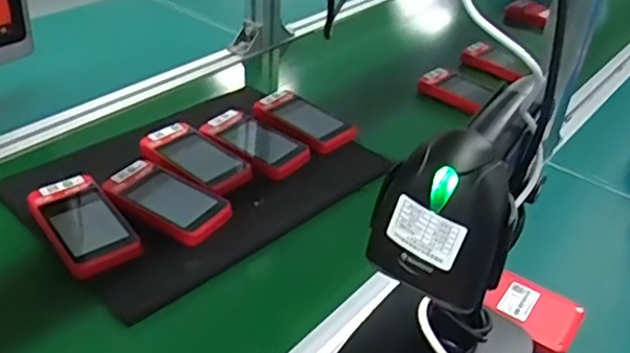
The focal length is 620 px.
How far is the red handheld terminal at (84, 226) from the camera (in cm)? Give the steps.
Endpoints: (54, 182), (113, 268)
True size ~ 9.7 cm
Apparent size = sqrt((113 - 54)**2 + (268 - 182)**2) = 104 px
Distance from the camera = focal length * true size / apparent size = 620 * 9.7 / 104 = 57.8 cm
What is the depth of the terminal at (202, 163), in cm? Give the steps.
Endpoints: (149, 133), (247, 181)
True size ~ 11.7 cm
Apparent size = sqrt((247 - 149)**2 + (181 - 133)**2) = 109 px
Distance from the camera = focal length * true size / apparent size = 620 * 11.7 / 109 = 66.6 cm
